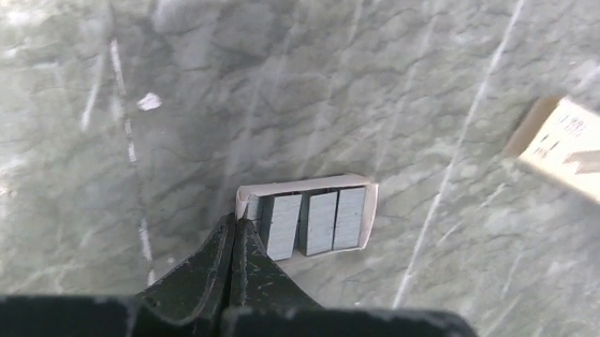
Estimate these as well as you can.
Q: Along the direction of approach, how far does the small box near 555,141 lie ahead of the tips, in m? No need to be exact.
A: 0.06 metres.
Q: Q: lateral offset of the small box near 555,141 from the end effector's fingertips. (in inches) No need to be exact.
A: Right by 6 inches.
